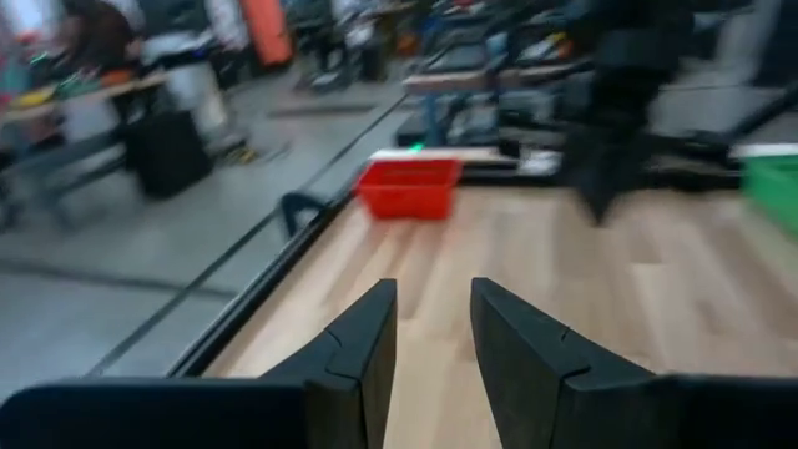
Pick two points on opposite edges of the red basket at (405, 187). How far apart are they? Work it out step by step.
Actual span ≈ 13.8 cm
Edge pixels: (357, 189), (451, 189)
Span in the image = 451 - 357 = 94 px
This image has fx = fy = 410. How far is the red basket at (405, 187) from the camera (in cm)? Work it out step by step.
Distance = focal length × actual span / span in the image = 410 × 13.8 / 94 = 60.2 cm
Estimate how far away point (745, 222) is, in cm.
49.7
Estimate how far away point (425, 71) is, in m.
1.777
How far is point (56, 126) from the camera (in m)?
2.962
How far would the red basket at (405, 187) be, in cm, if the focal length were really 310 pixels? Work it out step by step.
Distance = focal length × actual span / span in the image = 310 × 13.8 / 94 = 45.5 cm
